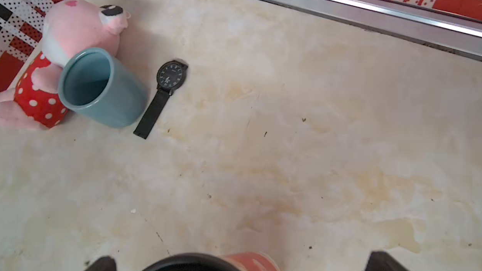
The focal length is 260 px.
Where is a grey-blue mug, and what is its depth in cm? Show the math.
Position in the image: (107, 94)
Opposite edges: (84, 115), (123, 65)
Size in pixels = sqrt((123 - 84)^2 + (115 - 65)^2) = 63 px
True size: about 7.1 cm
Distance = focal length * true size / size in pixels = 260 * 7.1 / 63 = 29.3 cm
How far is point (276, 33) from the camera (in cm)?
35.0
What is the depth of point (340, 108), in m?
0.30
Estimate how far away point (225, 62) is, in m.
0.36
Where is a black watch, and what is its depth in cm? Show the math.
Position in the image: (171, 73)
Opposite edges: (134, 132), (180, 62)
Size in pixels = sqrt((180 - 134)^2 + (132 - 62)^2) = 84 px
True size: about 11.1 cm
Distance = focal length * true size / size in pixels = 260 * 11.1 / 84 = 34.4 cm
